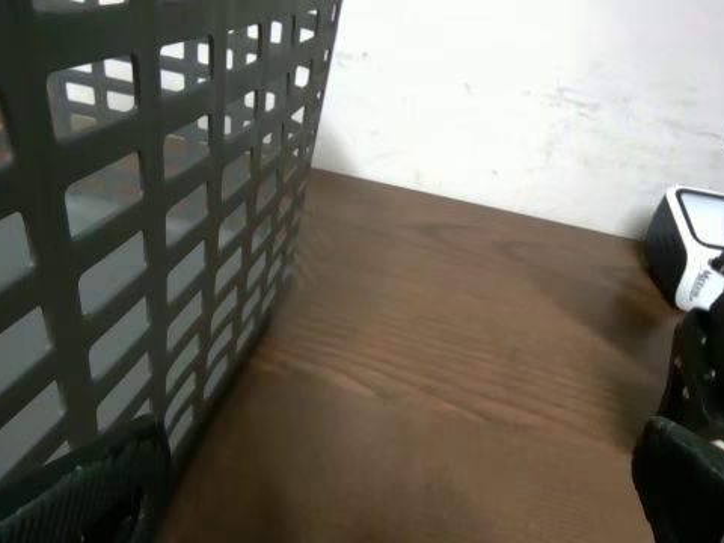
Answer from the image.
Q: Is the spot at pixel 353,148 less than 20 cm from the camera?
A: Nope
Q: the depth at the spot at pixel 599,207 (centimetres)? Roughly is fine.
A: 57 cm
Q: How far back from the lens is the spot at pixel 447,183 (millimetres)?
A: 608 mm
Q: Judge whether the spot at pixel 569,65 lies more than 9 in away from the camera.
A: Yep
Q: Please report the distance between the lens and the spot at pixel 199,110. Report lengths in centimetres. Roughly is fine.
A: 13 cm
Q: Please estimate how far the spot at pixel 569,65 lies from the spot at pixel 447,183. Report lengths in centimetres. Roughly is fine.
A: 19 cm
